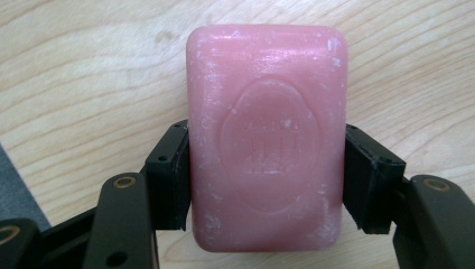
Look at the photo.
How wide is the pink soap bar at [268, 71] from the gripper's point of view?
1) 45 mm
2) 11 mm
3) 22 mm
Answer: 1
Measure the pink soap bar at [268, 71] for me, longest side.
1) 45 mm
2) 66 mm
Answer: 2
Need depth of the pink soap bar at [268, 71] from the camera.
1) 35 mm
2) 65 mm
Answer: 2
